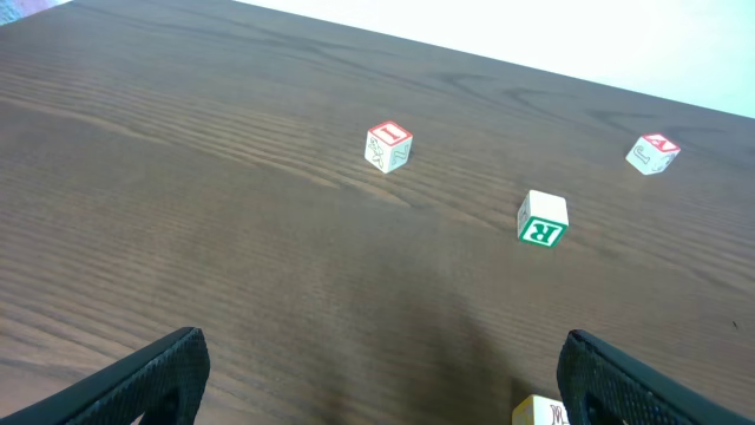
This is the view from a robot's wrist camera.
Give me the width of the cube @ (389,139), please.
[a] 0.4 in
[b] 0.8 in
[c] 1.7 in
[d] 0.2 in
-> c
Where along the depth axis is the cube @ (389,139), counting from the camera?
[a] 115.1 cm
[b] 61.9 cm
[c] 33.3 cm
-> c
